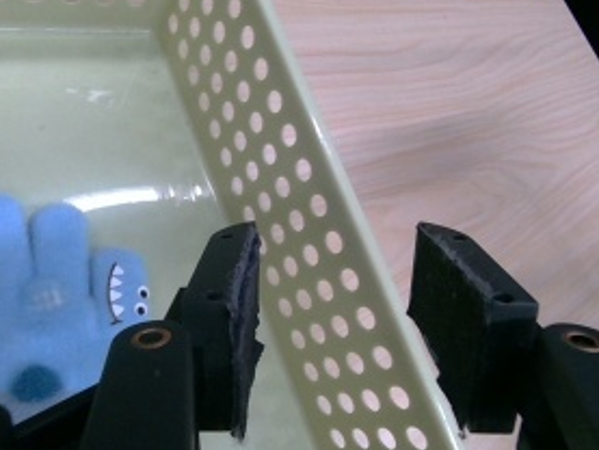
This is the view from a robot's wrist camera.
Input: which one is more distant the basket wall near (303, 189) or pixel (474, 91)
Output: pixel (474, 91)
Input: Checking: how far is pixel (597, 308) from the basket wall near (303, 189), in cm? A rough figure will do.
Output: 31
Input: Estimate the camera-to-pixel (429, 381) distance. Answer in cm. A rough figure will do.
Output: 16
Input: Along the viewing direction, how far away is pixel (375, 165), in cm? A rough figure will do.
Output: 30
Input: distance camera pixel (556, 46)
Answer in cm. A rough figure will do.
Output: 50
